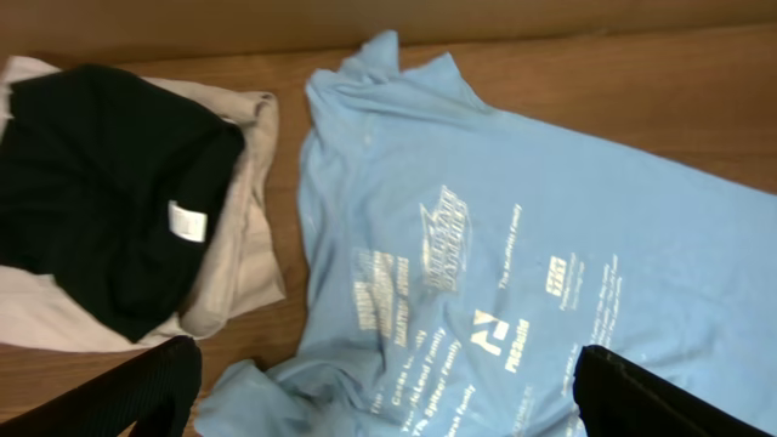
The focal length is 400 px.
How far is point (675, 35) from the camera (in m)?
0.506
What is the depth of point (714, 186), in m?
0.472
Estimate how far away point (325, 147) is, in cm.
45.7
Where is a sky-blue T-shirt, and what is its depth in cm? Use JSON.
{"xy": [516, 242], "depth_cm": 44.9}
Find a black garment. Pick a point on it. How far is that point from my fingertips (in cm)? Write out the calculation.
Where the fingertips would meet: at (387, 359), depth ≈ 9.5 cm
Black garment: at (117, 149), depth ≈ 34.6 cm
Forward = object depth − fingertip depth = 34.6 − 9.5 = 25.1 cm
Right of the fingertips ≈ -24.2 cm
Down from the fingertips ≈ -9.5 cm
Distance = √(forward² + right² + down²) = √(25.1² + (-24.2)² + (-9.5)²) = 36.1 cm
